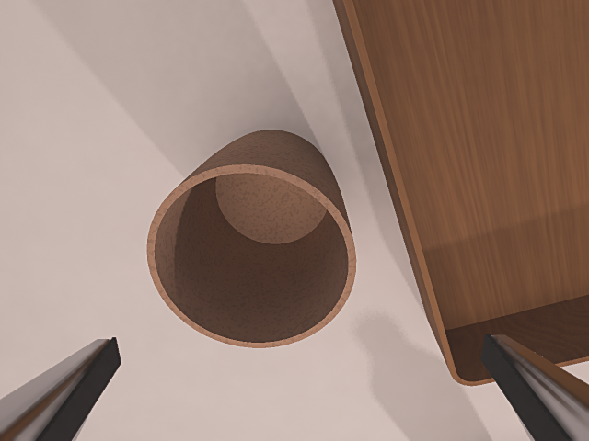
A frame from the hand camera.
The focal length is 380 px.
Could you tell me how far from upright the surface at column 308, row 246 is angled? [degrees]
About 5 degrees.
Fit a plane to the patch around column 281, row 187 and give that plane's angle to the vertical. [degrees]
About 90 degrees.
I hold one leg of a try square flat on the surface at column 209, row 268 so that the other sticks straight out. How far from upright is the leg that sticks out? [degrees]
About 88 degrees.
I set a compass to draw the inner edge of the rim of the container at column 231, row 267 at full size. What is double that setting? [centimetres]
About 8.9 cm.
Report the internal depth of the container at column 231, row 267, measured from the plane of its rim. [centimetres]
About 10.1 cm.
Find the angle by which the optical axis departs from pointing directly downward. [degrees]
About 24 degrees.
